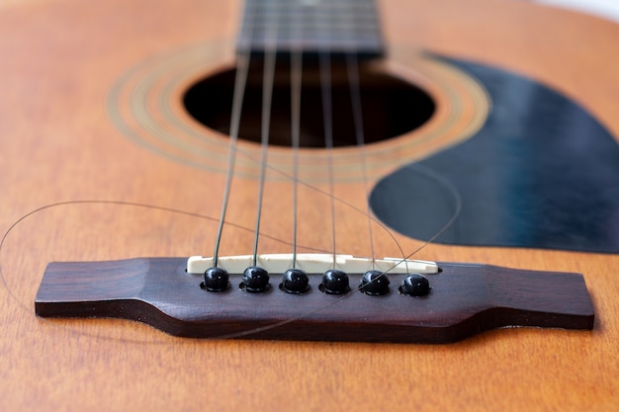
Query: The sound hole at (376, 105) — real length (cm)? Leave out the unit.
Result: 9.9
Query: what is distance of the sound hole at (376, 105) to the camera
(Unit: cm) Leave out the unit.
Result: 50.8
